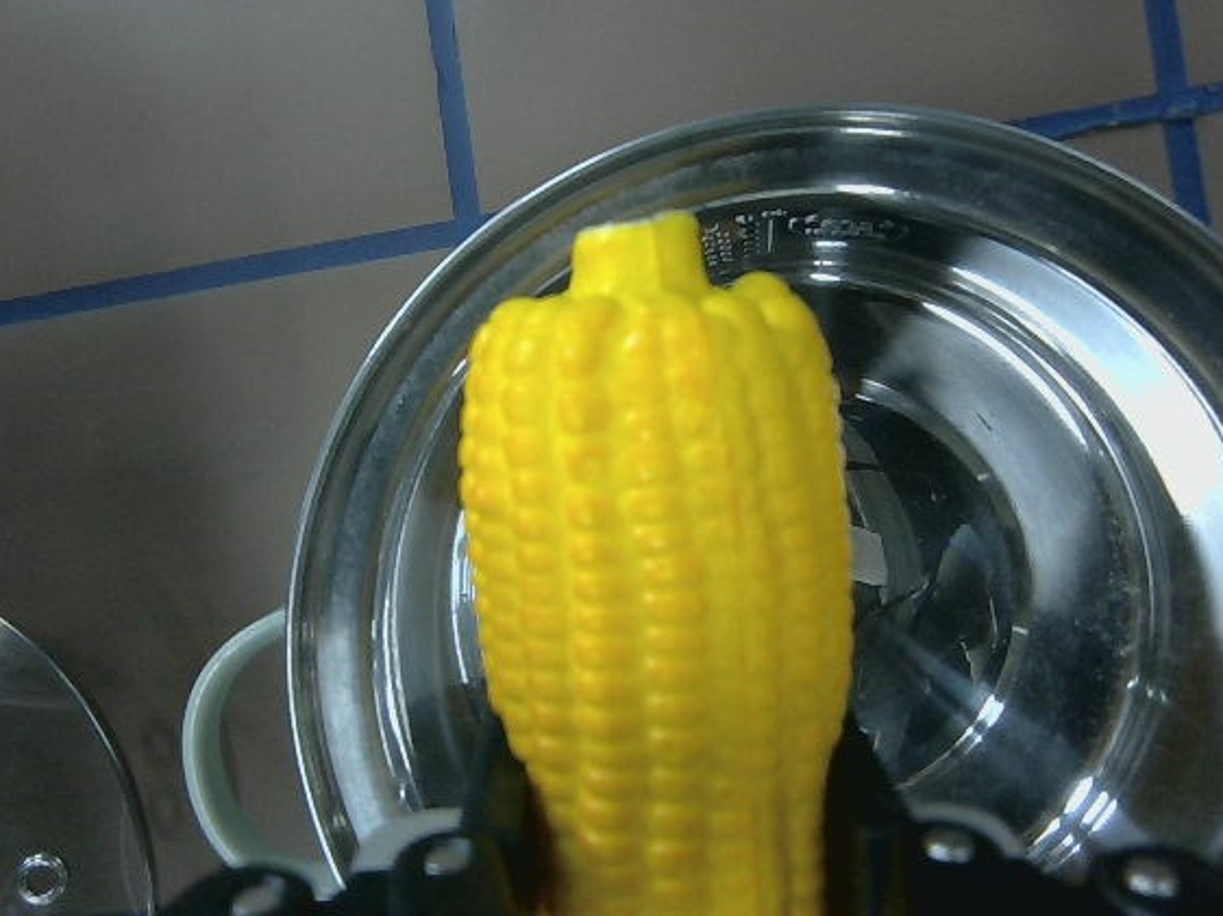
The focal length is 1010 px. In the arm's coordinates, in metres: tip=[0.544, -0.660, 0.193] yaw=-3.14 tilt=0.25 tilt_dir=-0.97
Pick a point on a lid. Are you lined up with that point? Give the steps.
Lid: pixel (14, 817)
Spot straight below the gripper: (667, 760)
Gap right in the image ~ -0.276 m
Gap up in the image ~ -0.078 m
Image right, in the arm's axes = (cos(yaw), sin(yaw)) = (cos(-3.14), sin(-3.14)) = (-1.000, -0.002)
Image up, in the arm's axes = (-sin(yaw), cos(yaw)) = (0.002, -1.000)
Move = gap right * image right + gap up * image up = -0.276 * (-1.000, -0.002) + (-0.078) * (0.002, -1.000) = (0.276, 0.079) m
New position = tip + move = (0.544, -0.660) + (0.276, 0.079) = (0.820, -0.581) m
Distance to move = sqrt(0.276**2 + 0.079**2) = 0.287 m
Lined up (within 0.02 m)? 0.287 >= 0.02, so no
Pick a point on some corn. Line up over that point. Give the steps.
Corn: pixel (653, 460)
Spot straight below the gripper: (667, 760)
Gap right in the image ~ 0.003 m
Gap up in the image ~ 0.046 m
Image right, in the arm's axes = (cos(yaw), sin(yaw)) = (cos(-3.14), sin(-3.14)) = (-1.000, -0.002)
Image up, in the arm's axes = (-sin(yaw), cos(yaw)) = (0.002, -1.000)
Move = gap right * image right + gap up * image up = 0.003 * (-1.000, -0.002) + 0.046 * (0.002, -1.000) = (-0.003, -0.046) m
New position = tip + move = (0.544, -0.660) + (-0.003, -0.046) = (0.541, -0.706) m
Distance to move = sqrt((-0.003)**2 + (-0.046)**2) = 0.046 m
Lined up already (within 0.02 m)? 0.046 >= 0.02, so no
